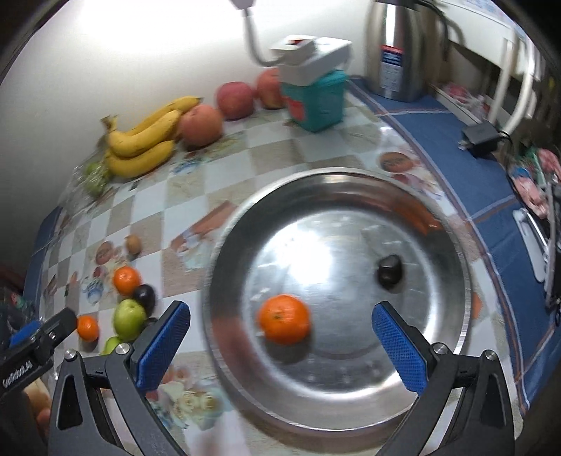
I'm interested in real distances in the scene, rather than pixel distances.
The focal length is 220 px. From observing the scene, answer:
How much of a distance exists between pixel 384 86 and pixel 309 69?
0.229m

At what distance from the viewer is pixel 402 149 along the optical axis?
24.4 centimetres

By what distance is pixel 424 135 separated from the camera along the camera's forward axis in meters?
0.255

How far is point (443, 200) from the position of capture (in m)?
0.199

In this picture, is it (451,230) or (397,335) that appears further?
(451,230)

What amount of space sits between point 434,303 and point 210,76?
0.499 meters

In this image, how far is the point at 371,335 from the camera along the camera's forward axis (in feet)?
0.521

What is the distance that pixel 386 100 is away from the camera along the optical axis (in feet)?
1.025

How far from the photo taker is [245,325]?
0.178 metres

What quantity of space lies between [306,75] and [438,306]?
0.278m

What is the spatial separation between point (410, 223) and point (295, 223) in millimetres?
118

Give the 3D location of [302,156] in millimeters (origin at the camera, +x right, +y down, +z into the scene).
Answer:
(29, -109, 262)

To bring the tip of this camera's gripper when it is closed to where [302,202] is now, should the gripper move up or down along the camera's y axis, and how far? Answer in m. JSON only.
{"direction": "up", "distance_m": 0.075}

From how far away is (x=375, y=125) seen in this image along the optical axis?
0.903 feet

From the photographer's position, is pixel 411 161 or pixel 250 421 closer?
pixel 250 421

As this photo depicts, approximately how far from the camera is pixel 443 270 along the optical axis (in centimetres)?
15.5

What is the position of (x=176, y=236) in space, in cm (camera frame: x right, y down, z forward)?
(-12.4, -0.6, 24.0)

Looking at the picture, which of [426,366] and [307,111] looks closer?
[426,366]

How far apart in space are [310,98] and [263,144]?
0.095 metres

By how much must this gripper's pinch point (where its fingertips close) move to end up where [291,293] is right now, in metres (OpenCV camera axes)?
(0.010, 0.010, 0.059)

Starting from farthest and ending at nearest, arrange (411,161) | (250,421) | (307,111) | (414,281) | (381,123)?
(381,123)
(307,111)
(411,161)
(414,281)
(250,421)

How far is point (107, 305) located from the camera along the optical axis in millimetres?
215

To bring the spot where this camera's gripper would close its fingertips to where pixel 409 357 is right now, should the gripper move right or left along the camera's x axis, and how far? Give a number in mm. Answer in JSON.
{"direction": "right", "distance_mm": 51}

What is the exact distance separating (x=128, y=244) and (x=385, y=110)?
450mm

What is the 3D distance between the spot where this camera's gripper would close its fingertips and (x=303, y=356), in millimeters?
71

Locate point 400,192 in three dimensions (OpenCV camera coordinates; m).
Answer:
(0.117, -0.048, 0.181)

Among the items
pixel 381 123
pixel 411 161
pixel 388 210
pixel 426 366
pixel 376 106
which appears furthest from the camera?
pixel 376 106
